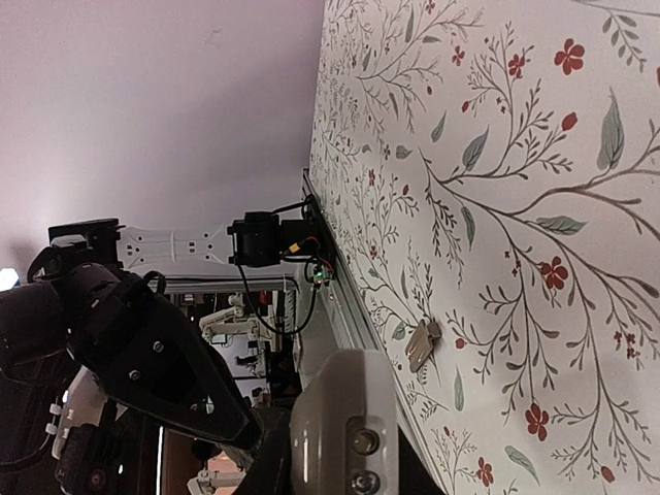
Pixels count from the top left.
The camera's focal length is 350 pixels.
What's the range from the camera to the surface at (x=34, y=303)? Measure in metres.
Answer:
approx. 0.176m
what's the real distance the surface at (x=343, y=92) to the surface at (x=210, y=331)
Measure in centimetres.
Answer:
approx. 126.1cm
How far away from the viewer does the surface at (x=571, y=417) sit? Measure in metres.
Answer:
approx. 0.117m
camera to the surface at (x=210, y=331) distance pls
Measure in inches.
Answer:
approx. 56.4in
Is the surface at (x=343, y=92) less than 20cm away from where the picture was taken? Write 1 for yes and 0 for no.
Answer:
0
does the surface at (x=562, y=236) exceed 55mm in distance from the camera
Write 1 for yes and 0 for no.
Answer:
1
